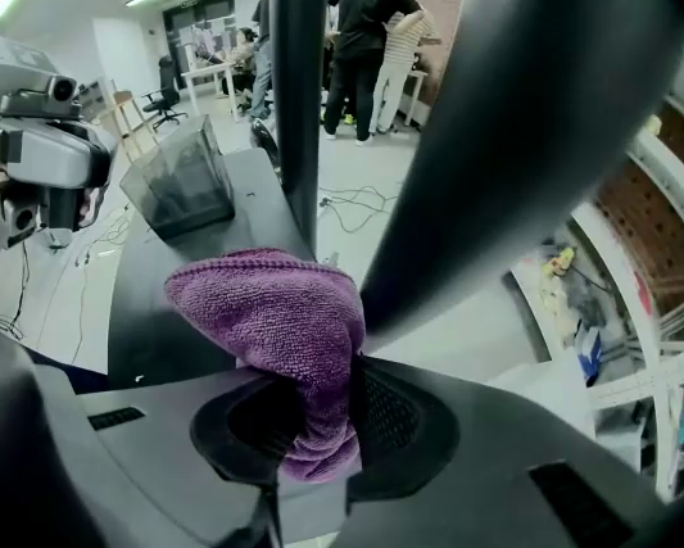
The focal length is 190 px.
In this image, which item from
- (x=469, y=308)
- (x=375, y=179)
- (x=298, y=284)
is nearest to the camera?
(x=298, y=284)

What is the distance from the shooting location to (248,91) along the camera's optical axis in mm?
1838

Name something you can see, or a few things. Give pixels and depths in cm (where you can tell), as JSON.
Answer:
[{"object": "purple cloth", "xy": [270, 321], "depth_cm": 7.5}, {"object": "TV stand", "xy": [163, 315], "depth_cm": 13.9}, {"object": "upright pole", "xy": [302, 71]}]

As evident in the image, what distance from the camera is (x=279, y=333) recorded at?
7.4cm

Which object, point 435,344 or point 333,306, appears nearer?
point 333,306

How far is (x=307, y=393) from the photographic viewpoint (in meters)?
0.079

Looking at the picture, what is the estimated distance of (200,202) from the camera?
0.170 metres

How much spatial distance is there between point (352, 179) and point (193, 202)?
1341mm

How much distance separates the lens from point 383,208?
1.187 metres

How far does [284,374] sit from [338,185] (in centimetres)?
136.3

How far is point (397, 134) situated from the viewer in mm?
2003

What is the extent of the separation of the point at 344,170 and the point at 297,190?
1.351 metres

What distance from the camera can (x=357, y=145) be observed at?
1.671 meters

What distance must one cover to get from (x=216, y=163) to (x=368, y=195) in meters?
1.199

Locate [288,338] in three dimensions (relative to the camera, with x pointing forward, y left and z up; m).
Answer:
(0.074, 0.021, -0.026)

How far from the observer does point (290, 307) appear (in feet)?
0.259

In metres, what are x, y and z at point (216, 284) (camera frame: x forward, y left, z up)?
(0.077, 0.055, -0.005)

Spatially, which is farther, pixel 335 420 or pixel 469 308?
pixel 469 308
